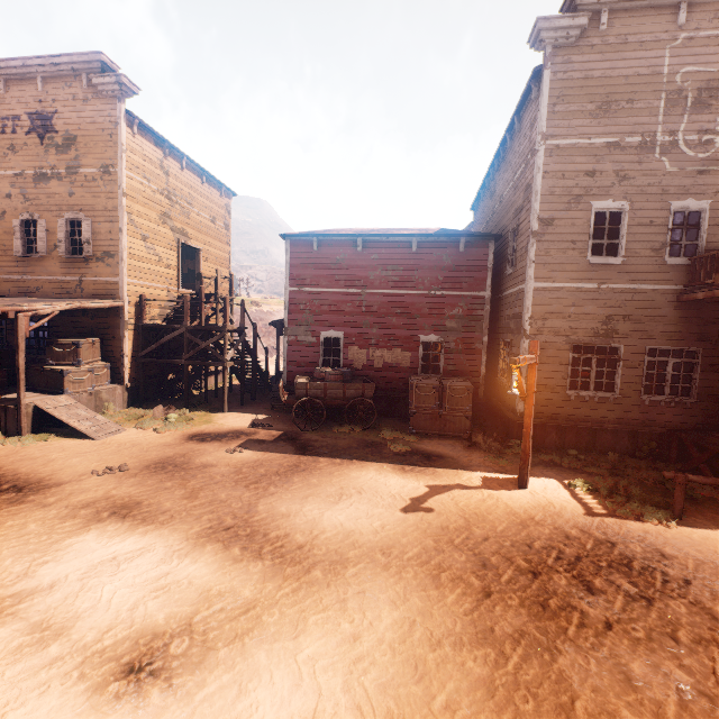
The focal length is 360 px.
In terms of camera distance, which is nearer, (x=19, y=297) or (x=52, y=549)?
(x=52, y=549)

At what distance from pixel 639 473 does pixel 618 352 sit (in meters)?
3.38

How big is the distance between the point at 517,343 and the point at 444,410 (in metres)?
3.18

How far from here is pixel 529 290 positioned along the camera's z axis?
418 inches

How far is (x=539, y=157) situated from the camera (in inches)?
406

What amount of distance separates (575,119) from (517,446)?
31.3 feet

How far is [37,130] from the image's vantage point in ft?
44.9

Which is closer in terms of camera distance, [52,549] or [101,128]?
[52,549]

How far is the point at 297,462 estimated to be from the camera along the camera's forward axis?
9.34m

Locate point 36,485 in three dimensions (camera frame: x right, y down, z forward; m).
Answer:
(-6.68, 2.61, 7.44)

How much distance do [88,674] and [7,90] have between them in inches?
787

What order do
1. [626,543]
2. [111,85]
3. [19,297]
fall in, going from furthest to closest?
[19,297], [111,85], [626,543]

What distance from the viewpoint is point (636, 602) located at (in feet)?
15.9

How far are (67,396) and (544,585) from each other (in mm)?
13850

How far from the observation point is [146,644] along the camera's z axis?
3.90 meters

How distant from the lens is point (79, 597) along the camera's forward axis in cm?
450

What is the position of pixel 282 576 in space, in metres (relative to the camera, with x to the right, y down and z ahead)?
(-1.08, 3.05, 5.04)

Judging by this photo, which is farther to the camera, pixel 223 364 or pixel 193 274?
pixel 193 274

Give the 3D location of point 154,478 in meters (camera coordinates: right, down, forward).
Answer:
(-4.59, 2.65, 8.05)

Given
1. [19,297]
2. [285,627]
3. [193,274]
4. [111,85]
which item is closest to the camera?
[285,627]

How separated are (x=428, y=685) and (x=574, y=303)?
1014 centimetres

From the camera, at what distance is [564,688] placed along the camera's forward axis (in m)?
3.61

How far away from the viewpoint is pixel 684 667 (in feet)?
12.8
